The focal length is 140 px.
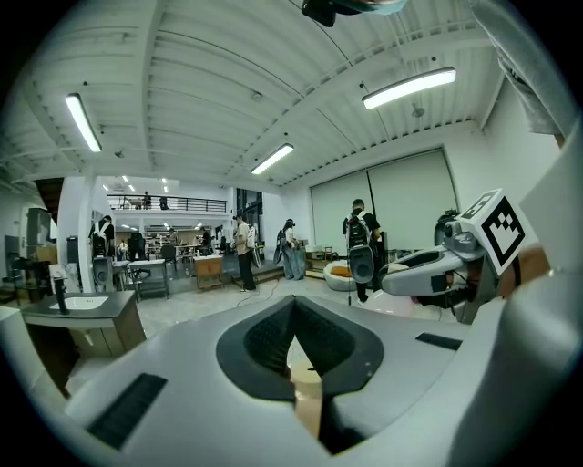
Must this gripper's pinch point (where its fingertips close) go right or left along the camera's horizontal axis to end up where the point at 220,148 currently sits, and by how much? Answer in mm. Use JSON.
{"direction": "left", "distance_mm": 1473}

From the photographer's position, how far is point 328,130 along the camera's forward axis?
218.7 cm

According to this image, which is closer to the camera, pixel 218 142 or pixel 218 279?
pixel 218 142

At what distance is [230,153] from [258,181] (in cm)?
167.4

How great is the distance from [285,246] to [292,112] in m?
2.910

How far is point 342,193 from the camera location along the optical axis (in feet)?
11.510

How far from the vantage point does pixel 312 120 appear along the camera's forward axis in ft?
6.354

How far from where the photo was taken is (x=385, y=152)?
2455 millimetres

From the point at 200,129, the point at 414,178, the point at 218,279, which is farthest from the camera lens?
the point at 218,279

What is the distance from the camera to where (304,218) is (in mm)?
4212

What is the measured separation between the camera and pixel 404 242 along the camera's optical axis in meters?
2.516

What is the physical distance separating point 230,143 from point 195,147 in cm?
74.0

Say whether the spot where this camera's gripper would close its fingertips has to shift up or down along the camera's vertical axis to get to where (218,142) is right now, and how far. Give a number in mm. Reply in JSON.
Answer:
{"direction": "up", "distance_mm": 1748}

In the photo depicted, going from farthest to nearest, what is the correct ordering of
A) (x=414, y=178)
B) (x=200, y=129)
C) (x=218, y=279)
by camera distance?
(x=218, y=279) > (x=414, y=178) > (x=200, y=129)

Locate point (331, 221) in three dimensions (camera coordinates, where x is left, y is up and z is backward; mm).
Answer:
(-1093, 259, -3789)

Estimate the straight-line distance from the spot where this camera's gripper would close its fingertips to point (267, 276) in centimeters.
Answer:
379.2

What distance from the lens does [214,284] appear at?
9.817ft

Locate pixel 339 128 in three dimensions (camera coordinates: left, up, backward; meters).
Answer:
(-0.858, 1.875, -2.103)

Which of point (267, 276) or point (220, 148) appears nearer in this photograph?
point (220, 148)

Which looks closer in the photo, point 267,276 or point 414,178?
point 414,178

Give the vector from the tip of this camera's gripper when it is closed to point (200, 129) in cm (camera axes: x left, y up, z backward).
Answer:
(155.5, 176.6, -163.5)

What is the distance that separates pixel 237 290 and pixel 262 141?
3225 mm

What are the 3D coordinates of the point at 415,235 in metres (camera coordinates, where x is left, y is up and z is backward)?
(-2.638, -0.117, -2.352)

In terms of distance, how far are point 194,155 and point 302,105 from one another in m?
2.396

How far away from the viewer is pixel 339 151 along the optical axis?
2.902 m

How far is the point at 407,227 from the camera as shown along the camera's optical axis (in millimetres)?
2463

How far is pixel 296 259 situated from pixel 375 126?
138.37 inches
